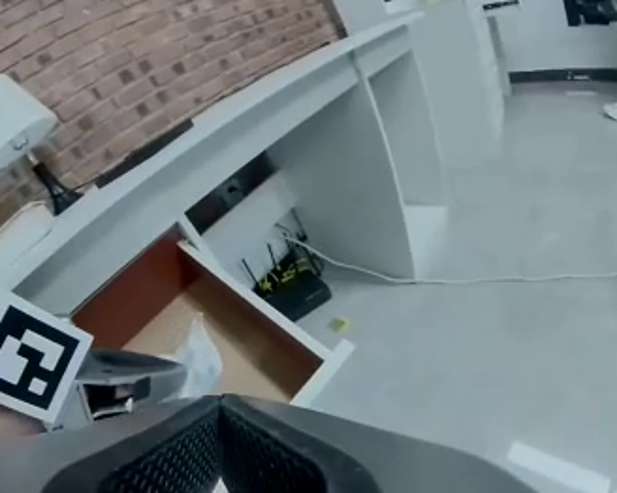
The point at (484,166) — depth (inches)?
51.3 inches.
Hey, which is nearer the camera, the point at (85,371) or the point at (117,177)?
The point at (85,371).
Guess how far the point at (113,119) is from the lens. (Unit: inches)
26.5 inches.
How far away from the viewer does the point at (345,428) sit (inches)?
3.3 inches.
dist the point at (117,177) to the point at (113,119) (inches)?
20.6 inches.
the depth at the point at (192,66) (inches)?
32.7 inches.
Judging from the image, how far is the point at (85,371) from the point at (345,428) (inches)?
7.2 inches.
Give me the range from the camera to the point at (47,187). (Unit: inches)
19.1 inches.
